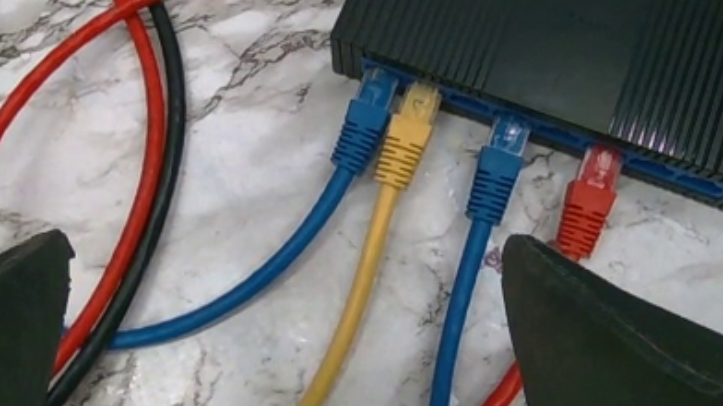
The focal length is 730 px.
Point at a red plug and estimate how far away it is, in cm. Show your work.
Pixel: (592, 192)
Opposite edges: (567, 194), (608, 210)
Apparent span = √((608 − 567)² + (210 − 194)²) = 44 px
Actual span ≈ 1.3 cm
Distance = focal length × actual span ÷ apparent span = 730 × 1.3 ÷ 44 = 21.6 cm
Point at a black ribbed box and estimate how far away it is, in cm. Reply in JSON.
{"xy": [637, 48], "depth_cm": 21.7}
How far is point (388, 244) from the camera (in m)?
0.235
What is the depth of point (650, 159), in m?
0.214
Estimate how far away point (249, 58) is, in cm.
25.8
